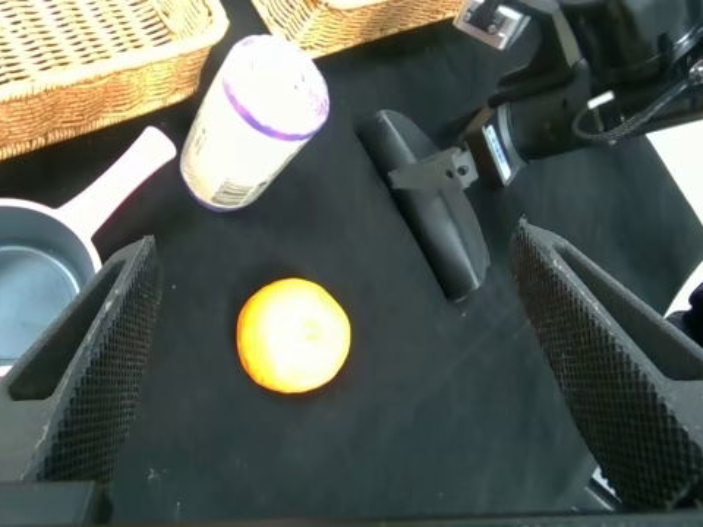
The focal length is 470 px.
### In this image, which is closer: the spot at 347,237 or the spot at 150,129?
the spot at 150,129

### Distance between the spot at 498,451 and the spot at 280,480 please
19.9 cm

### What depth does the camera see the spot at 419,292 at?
41.0 cm

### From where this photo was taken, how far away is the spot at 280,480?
29.9 cm

